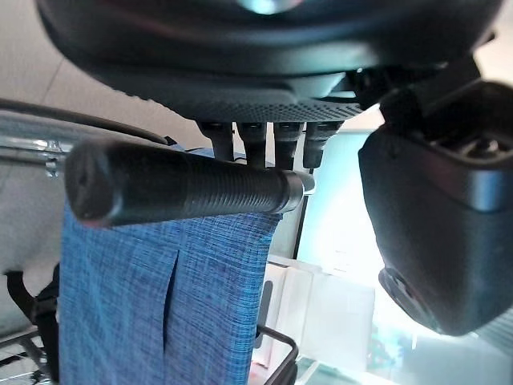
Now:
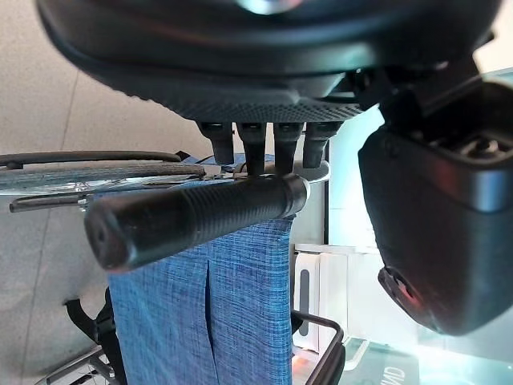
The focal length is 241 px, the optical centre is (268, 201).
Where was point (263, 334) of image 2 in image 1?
[224, 336]
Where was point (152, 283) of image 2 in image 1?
[111, 265]
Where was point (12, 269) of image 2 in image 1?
out of view
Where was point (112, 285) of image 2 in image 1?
[64, 261]
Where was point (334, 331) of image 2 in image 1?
[290, 347]
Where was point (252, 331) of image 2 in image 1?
[213, 332]
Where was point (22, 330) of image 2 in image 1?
out of view
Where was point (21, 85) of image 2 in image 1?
[12, 31]
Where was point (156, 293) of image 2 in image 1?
[113, 276]
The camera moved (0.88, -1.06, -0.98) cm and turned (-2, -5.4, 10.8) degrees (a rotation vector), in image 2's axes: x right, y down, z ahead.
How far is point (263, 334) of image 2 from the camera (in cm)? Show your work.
Match in image 1: (224, 336)
Lens distortion: small
With the camera's turn undone = (224, 336) rotated by (2, 5.4, -10.8) degrees = (272, 328)
Parallax in x = 272 - 263 = 9 px, too small to triangulate
Estimated depth ≈ 23.3 cm
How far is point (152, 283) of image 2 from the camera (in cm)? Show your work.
Match in image 1: (111, 265)
Lens distortion: small
With the camera's turn undone = (111, 265) rotated by (2, 5.4, -10.8) degrees = (156, 277)
Parallax in y = 277 - 283 = -6 px, too small to triangulate
Estimated depth ≈ 32.8 cm
